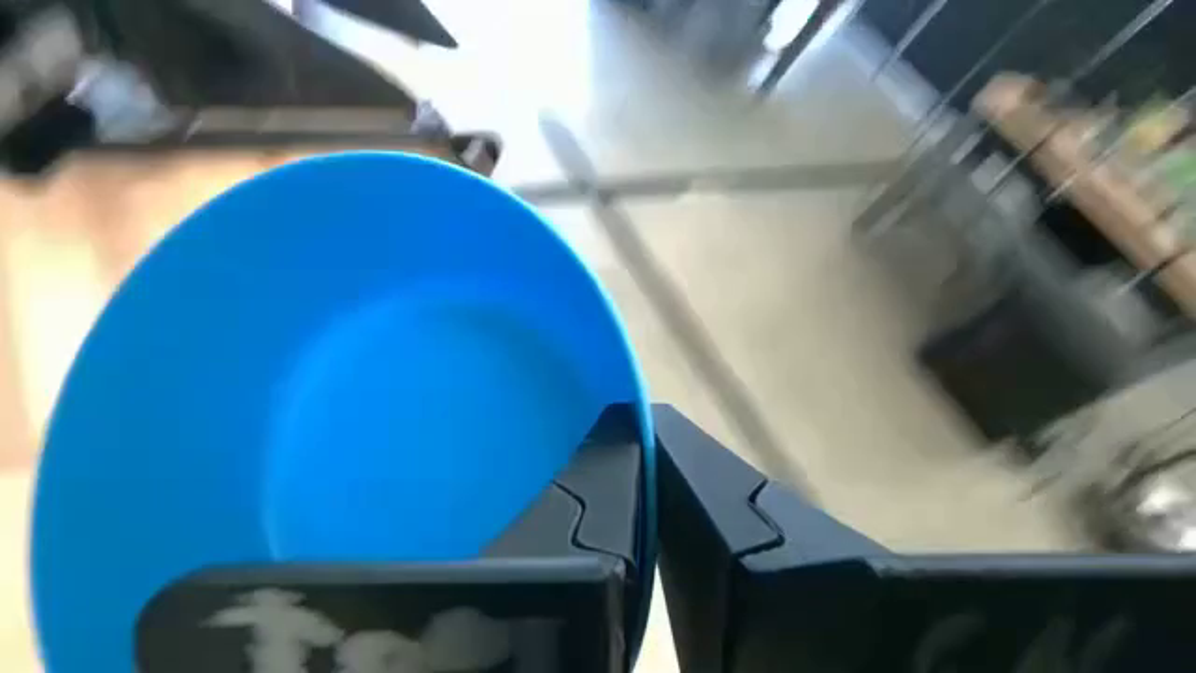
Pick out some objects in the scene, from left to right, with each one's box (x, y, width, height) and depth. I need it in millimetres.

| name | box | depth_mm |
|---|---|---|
| wooden board | [0, 150, 310, 523] | 477 |
| wooden board | [974, 75, 222, 243] | 2333 |

